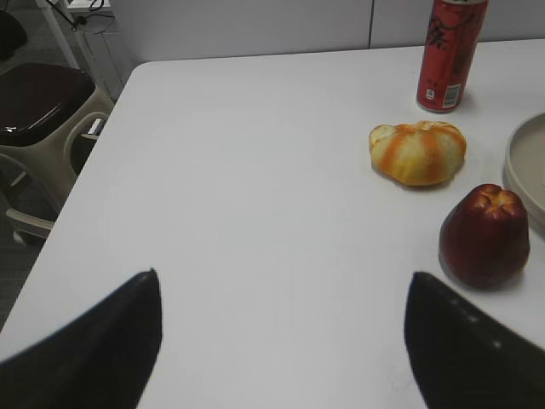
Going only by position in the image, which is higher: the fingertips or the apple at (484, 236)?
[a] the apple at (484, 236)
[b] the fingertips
[a] the apple at (484, 236)
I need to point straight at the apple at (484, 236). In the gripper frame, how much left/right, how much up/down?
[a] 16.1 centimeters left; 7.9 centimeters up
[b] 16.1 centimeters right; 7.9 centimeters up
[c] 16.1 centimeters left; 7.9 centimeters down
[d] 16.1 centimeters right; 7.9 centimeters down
[d] 16.1 centimeters right; 7.9 centimeters down
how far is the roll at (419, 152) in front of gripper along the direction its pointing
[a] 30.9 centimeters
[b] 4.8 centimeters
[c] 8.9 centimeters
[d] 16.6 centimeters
[a] 30.9 centimeters
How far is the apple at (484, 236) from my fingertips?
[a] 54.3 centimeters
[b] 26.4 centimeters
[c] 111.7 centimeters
[b] 26.4 centimeters
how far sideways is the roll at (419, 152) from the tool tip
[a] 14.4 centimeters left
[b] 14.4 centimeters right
[b] 14.4 centimeters right
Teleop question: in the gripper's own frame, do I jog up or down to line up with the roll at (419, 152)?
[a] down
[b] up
[a] down
